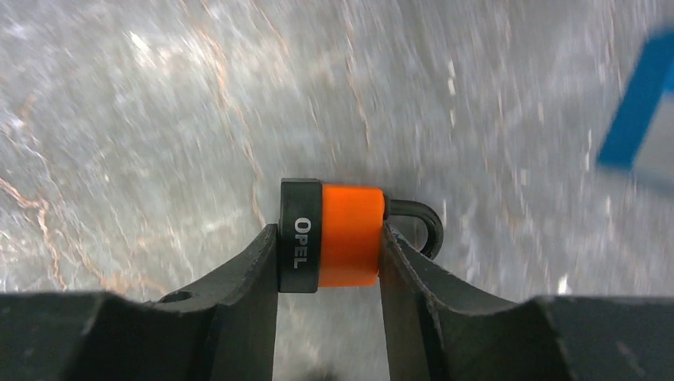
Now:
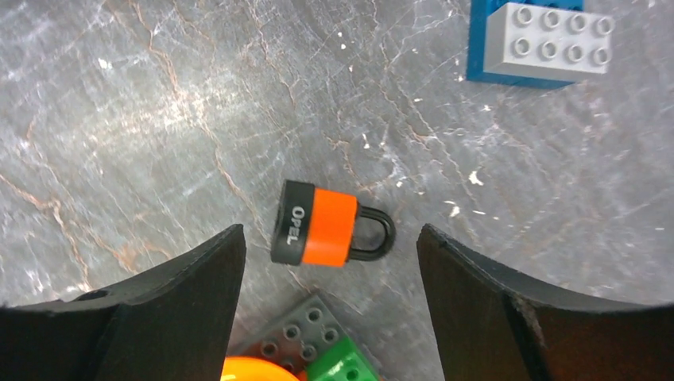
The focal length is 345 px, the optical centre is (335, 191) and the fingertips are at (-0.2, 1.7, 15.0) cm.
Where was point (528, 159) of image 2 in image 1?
[639, 280]
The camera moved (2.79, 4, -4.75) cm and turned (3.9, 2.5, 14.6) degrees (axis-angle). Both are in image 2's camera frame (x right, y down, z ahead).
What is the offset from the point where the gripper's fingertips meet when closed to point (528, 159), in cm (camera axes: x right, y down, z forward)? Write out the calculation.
Match in image 1: (639, 280)
Lens distortion: small
Without the rotation = (639, 280) rotated by (-3.9, -2.5, -14.6) degrees = (632, 225)
Disparity in x = 632 - 528 = 104 px
Pixels from centre = 632 - 335 = 297 px
Depth = (focal length * move right - pixels from centre * move ahead) / disparity = (345 * 2.79 - 297 * (-4.75)) / 104 = (962.55 - (-1410.75)) / 104 = 2373.3 / 104 = 22.8 cm
Right of the camera: about 12.9 cm
Down from the camera: about -2.2 cm
Offset = (right, down, depth) - fingertips = (12.9, -2.2, 22.8) - (-0.2, 1.7, 15.0) = (13.1, -3.9, 7.8) cm
Is that point where the fingertips would close? no
